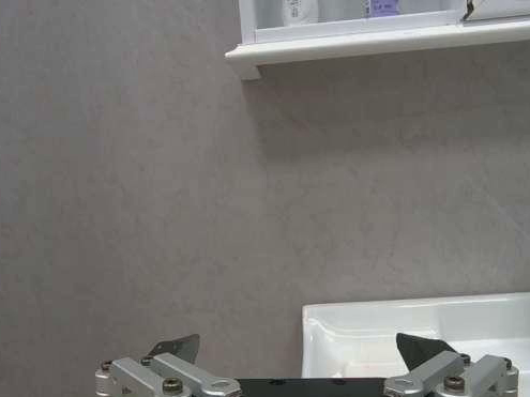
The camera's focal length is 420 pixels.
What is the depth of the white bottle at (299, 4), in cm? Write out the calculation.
Actual size ≈ 4.4 cm
Edge pixels: (283, 4), (317, 4)
Size in pixels = 317 - 283 = 34 px
Distance = focal length · actual size / size in pixels = 420 · 4.4 / 34 = 54.4 cm
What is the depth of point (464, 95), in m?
0.63
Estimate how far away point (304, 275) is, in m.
0.70
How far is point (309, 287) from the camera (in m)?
0.70
